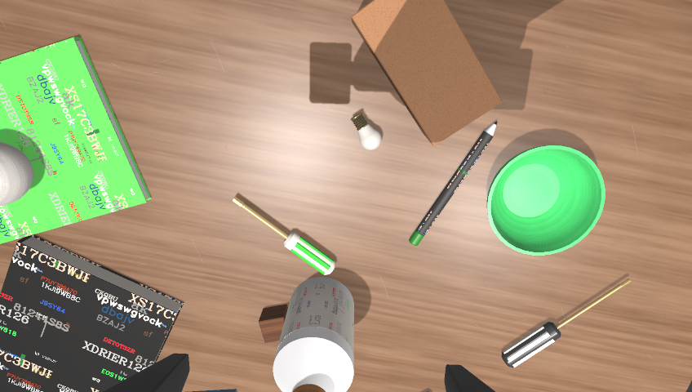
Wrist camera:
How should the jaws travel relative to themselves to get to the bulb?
Right by 2.3 centimeters, up by 3.7 centimeters, forward by 26.6 centimeters
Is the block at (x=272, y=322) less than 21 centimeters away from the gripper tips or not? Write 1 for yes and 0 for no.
0
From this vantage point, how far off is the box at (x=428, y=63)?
~33.7 centimeters
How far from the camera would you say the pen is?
~42.1 centimeters
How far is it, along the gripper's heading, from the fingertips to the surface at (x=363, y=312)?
~28.4 centimeters
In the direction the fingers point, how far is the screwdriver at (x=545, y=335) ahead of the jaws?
~26.7 centimeters
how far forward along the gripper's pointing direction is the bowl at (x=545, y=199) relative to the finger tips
~28.0 centimeters
